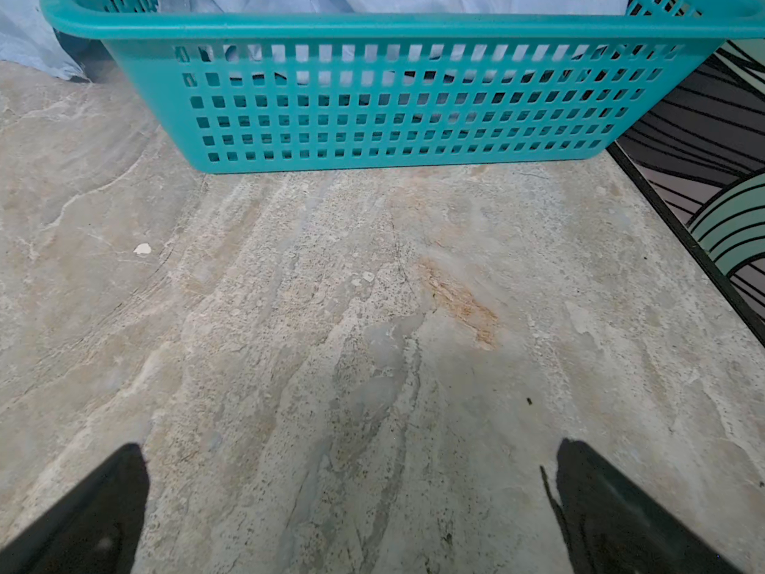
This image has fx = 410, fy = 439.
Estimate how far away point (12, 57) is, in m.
0.326
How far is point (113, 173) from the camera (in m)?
0.258
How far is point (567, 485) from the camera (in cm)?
8.9
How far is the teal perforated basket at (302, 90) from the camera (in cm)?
20.3
